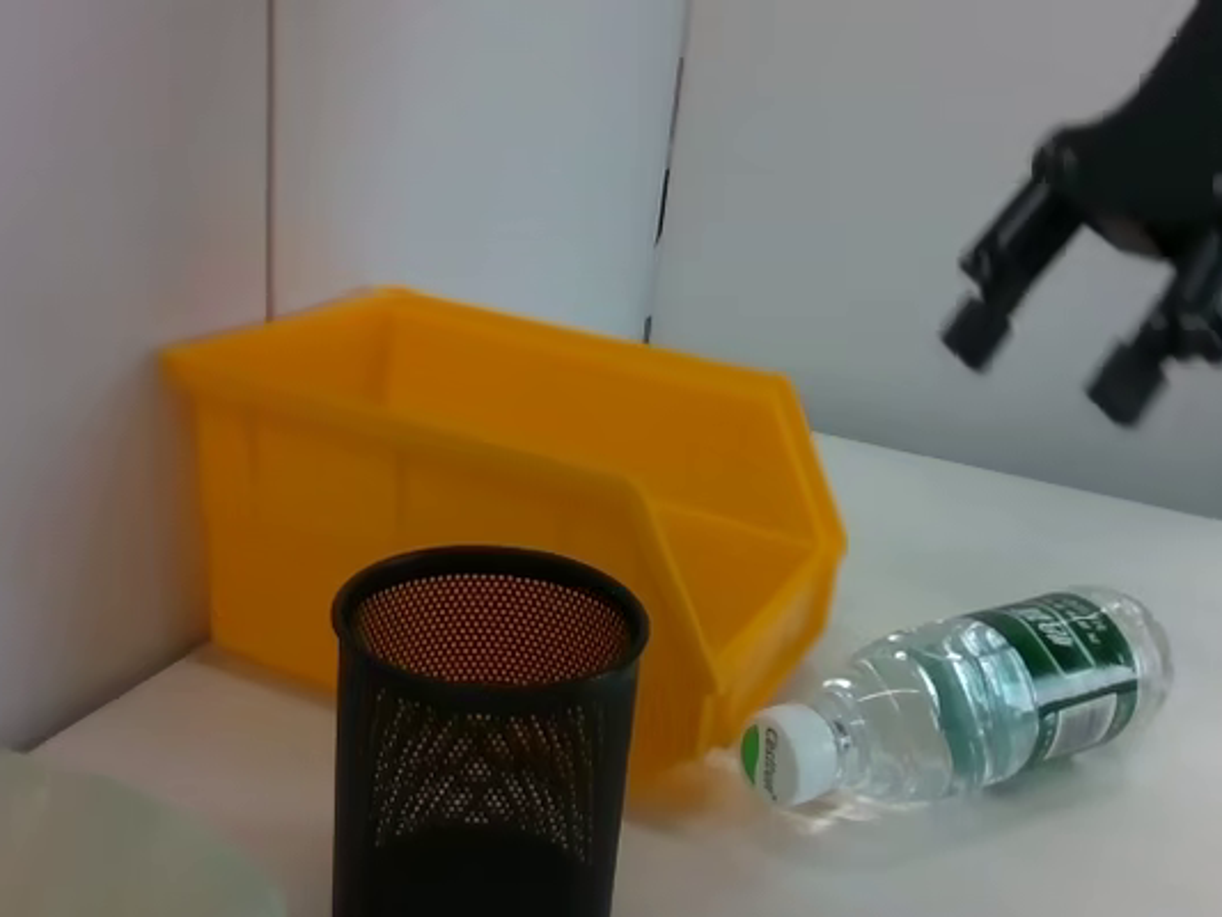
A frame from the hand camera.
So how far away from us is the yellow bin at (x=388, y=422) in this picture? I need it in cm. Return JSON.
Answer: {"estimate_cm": 44.5}
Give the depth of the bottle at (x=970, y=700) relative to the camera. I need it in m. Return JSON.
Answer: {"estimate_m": 0.467}
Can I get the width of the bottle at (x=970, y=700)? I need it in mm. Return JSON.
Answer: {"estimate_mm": 57}
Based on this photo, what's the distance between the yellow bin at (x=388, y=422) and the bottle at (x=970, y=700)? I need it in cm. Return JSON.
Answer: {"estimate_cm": 21.3}
